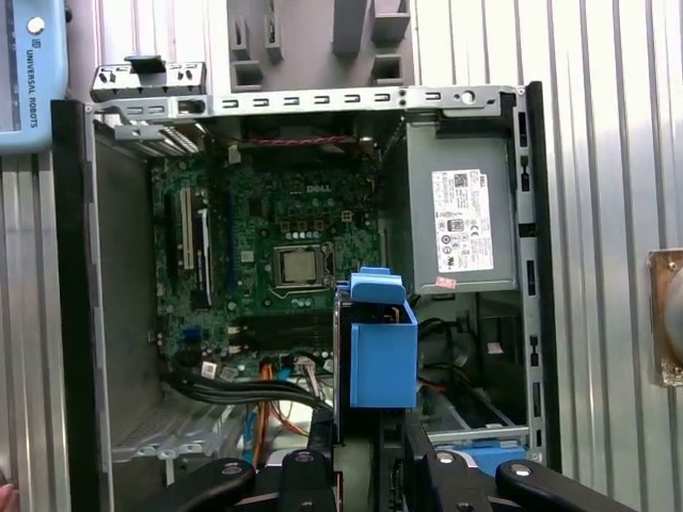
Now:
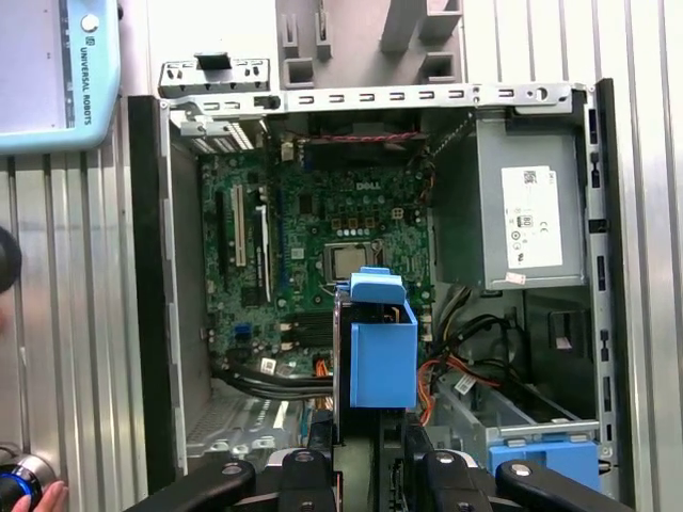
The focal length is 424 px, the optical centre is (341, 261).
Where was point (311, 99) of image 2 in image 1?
[235, 103]
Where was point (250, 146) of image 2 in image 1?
[196, 149]
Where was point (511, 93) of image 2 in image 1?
[438, 96]
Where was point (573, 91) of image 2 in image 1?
[502, 93]
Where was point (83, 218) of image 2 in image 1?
[35, 221]
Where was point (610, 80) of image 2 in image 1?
[539, 83]
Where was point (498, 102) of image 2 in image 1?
[425, 105]
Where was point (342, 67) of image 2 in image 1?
[294, 69]
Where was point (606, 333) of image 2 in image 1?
[536, 338]
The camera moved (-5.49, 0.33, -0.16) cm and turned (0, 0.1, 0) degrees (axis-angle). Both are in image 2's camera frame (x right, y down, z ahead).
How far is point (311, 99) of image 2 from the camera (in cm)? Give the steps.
Match in image 1: (235, 103)
Lens distortion: small
Corrected for the turn = (235, 103) rotated by (0, -0.1, 0) degrees = (234, 103)
Shift in x = 234 - 311 = -77 px
Pixels from centre = 234 - 341 = -107 px
Depth = (focal length · move right - pixels from centre · move ahead) / shift = (424 · (-5.49) - (-107) · (-0.16)) / (-77) = (-2327.76 - 17.12) / (-77) = -2344.88 / (-77) = 30.5 cm
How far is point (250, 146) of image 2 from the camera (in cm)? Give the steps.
Match in image 1: (196, 149)
Lens distortion: small
Corrected for the turn = (196, 149) rotated by (0, -0.1, 0) degrees = (195, 149)
Shift in x = 195 - 250 = -55 px
Pixels from centre = 195 - 341 = -146 px
Depth = (focal length · move right - pixels from centre · move ahead) / shift = (424 · (-5.49) - (-146) · (-0.16)) / (-55) = (-2327.76 - 23.36) / (-55) = -2351.12 / (-55) = 42.7 cm
